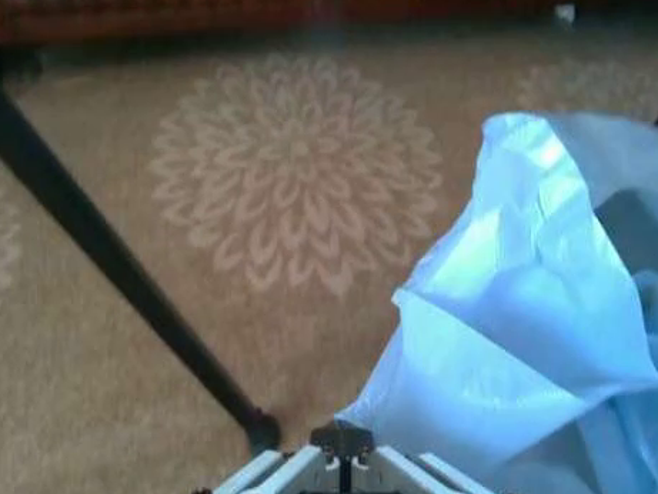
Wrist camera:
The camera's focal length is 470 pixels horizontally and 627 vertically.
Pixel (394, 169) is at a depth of 726 millimeters.
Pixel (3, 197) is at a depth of 605 millimeters.
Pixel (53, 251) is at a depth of 562 millimeters.
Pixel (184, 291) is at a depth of 551 millimeters.
